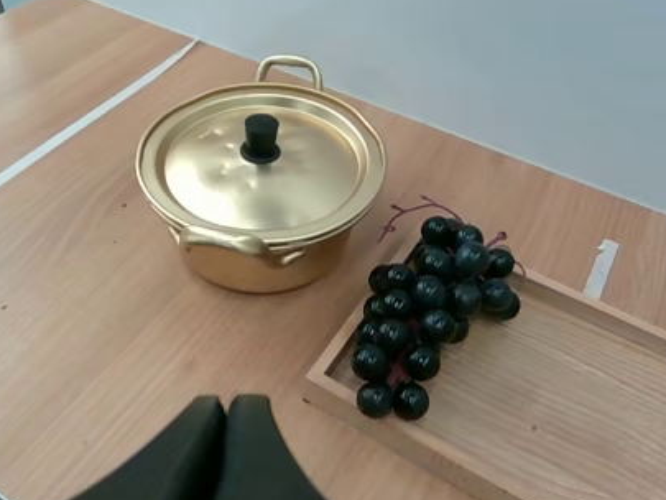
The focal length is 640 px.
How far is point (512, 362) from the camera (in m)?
0.40
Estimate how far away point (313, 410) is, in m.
0.39
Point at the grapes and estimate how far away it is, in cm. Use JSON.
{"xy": [430, 303], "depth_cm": 37.2}
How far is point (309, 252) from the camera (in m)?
0.41
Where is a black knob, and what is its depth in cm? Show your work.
Position in the image: (260, 138)
Endpoints: (260, 114), (260, 163)
Size in pixels = 163 - 114 = 49 px
Physical size ≈ 3.2 cm
Depth = focal length * physical size / size in pixels = 640 * 3.2 / 49 = 41.8 cm
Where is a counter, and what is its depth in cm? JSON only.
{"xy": [20, 296], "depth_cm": 43.7}
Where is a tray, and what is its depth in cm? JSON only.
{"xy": [627, 412], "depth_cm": 38.3}
